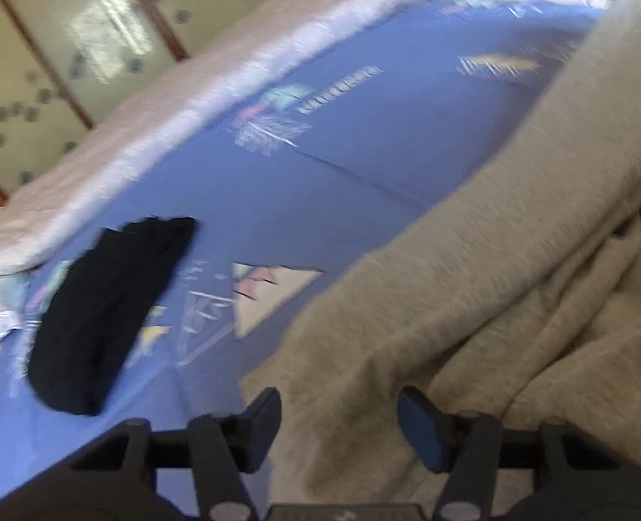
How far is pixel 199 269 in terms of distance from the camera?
15.59 inches

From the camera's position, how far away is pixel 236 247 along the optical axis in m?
0.39

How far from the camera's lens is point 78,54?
1.48 m

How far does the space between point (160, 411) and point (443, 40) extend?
696 millimetres

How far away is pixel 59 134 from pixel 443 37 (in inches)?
73.30

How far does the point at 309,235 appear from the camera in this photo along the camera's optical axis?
347mm

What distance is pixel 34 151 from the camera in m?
1.54

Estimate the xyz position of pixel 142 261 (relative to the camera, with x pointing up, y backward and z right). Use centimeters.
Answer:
(0.3, -42.3, -20.9)

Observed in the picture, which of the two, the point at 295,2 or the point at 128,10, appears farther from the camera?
the point at 128,10

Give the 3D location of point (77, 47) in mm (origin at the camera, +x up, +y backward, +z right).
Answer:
(1116, -1458, -1232)

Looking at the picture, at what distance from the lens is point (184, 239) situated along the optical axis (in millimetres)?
453

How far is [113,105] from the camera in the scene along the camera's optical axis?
1.71m

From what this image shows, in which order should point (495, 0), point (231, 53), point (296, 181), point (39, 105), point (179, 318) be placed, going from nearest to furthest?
point (179, 318) < point (296, 181) < point (495, 0) < point (231, 53) < point (39, 105)

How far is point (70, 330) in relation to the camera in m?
0.37

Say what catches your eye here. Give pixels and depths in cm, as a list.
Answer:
- folded black garment [105, 312]: 37.9 cm
- rolled lilac quilt [168, 135]: 77.6 cm
- blue patterned bedsheet [335, 166]: 41.5 cm

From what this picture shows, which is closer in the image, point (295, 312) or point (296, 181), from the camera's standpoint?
point (295, 312)

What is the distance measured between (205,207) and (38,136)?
175.8 centimetres

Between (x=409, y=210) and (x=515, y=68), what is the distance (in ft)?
0.99
